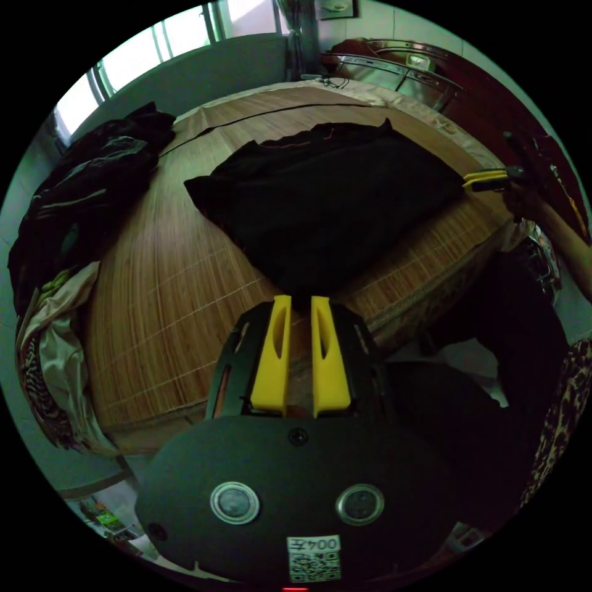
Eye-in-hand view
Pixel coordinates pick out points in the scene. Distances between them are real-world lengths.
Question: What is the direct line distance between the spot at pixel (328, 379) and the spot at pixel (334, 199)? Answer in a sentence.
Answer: The distance separating the spot at pixel (328, 379) and the spot at pixel (334, 199) is roughly 267 mm.

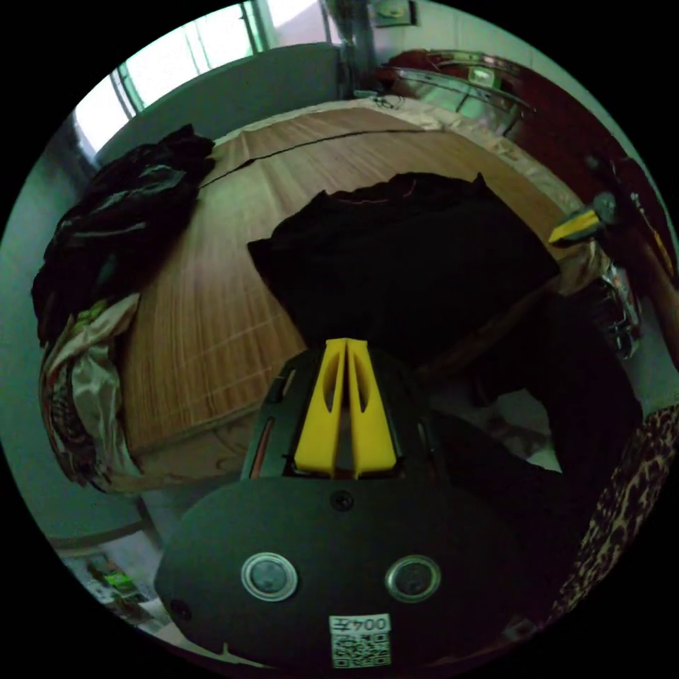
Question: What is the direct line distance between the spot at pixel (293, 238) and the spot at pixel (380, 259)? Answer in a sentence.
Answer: The distance separating the spot at pixel (293, 238) and the spot at pixel (380, 259) is roughly 165 mm.

